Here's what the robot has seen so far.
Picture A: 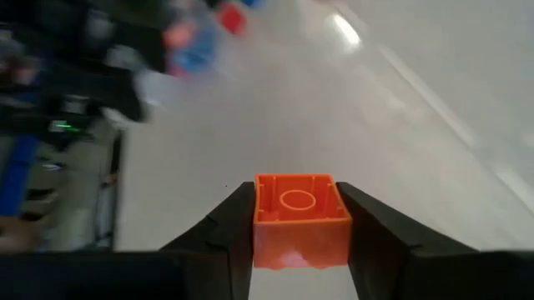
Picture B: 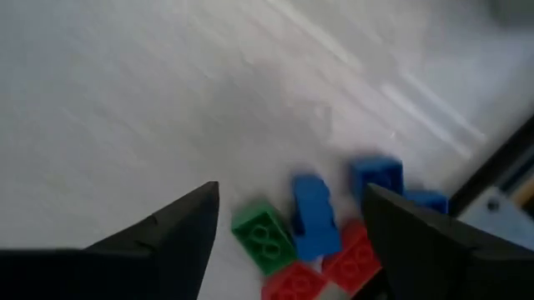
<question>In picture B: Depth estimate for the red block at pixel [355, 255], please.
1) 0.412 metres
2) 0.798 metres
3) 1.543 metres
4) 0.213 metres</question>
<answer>4)</answer>
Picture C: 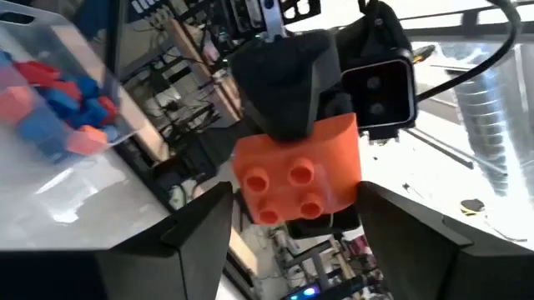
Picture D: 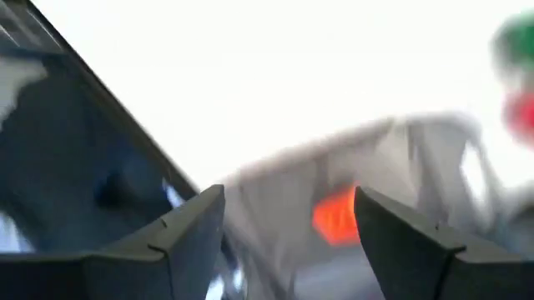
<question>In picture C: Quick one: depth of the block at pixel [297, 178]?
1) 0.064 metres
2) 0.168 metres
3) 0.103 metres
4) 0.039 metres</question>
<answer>3)</answer>
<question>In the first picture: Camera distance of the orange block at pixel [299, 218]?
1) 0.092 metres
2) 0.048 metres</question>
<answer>1)</answer>
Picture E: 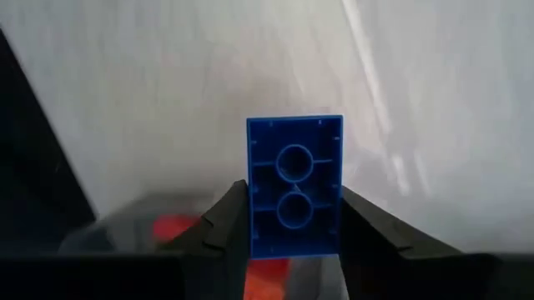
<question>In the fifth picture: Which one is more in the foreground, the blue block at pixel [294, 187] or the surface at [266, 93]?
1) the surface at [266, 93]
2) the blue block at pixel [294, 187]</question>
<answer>2)</answer>
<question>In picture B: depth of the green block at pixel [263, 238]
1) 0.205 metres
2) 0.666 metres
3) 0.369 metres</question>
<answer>1)</answer>
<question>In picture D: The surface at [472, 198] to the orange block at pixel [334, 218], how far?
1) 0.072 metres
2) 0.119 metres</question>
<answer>2)</answer>
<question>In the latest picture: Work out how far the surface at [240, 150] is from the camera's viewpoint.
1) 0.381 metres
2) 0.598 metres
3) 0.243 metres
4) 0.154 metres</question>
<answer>3)</answer>
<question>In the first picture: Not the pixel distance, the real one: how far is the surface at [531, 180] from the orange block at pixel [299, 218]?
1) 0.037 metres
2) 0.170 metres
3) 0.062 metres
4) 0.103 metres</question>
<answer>2)</answer>
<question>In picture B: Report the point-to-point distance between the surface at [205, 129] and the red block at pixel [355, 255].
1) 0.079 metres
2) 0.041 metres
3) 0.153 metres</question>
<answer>3)</answer>
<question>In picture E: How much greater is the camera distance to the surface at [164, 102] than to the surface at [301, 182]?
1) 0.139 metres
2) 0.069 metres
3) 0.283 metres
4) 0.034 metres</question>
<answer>1)</answer>
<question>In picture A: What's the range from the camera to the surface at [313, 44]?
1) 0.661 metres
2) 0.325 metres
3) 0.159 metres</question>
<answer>2)</answer>
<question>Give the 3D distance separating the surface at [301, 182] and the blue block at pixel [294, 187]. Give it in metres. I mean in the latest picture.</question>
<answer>0.004 metres</answer>
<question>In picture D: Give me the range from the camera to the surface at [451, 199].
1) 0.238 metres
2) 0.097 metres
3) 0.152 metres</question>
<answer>1)</answer>
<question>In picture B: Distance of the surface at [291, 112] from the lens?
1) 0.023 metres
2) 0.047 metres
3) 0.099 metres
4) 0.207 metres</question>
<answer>4)</answer>
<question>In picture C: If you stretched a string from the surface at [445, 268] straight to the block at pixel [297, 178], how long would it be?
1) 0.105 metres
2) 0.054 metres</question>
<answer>2)</answer>
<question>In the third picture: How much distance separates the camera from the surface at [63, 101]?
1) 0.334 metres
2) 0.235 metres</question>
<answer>1)</answer>
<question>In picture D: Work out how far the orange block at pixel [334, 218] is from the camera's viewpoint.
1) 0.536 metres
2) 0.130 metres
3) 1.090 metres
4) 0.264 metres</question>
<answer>4)</answer>
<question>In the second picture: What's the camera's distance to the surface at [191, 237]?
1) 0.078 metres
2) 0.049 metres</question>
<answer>1)</answer>
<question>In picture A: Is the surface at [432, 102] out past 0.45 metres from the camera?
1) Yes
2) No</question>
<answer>2)</answer>
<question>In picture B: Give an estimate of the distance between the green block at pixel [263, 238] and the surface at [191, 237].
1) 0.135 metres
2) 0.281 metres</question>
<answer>1)</answer>
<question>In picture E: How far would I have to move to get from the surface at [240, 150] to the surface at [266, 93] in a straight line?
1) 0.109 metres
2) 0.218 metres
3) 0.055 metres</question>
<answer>3)</answer>
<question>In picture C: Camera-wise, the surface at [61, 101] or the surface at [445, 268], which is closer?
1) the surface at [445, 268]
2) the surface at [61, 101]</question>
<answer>1)</answer>
